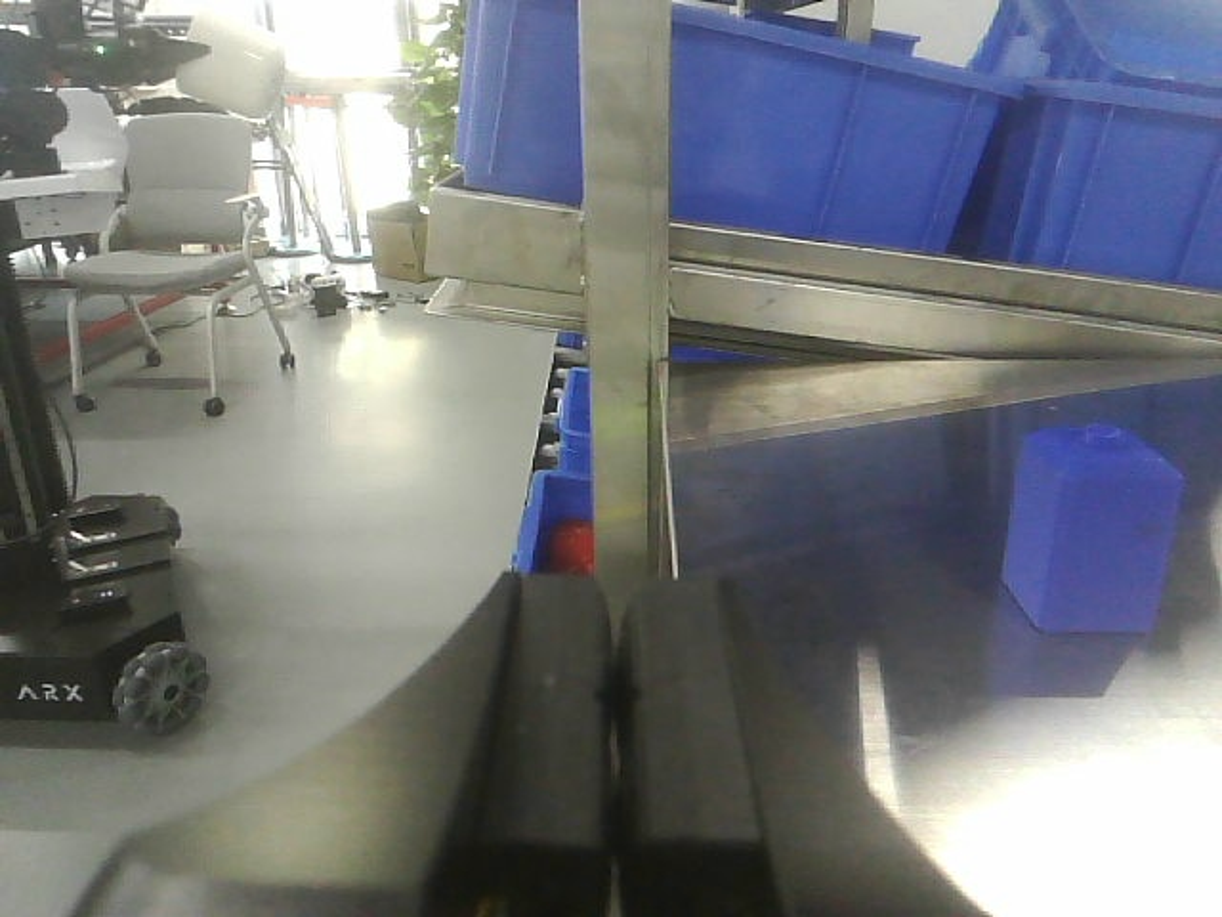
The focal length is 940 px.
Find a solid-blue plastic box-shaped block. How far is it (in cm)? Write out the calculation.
Pixel: (1096, 495)
Edges: (1074, 632), (1108, 426)
Size in the image = sqrt((1108 - 1074)**2 + (632 - 426)**2) = 209 px
Actual size ~ 8.1 cm
Depth = focal length * actual size / size in the image = 940 * 8.1 / 209 = 36.4 cm
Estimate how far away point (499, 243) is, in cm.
72.5
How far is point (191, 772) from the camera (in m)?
1.295
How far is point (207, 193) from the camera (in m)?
2.682
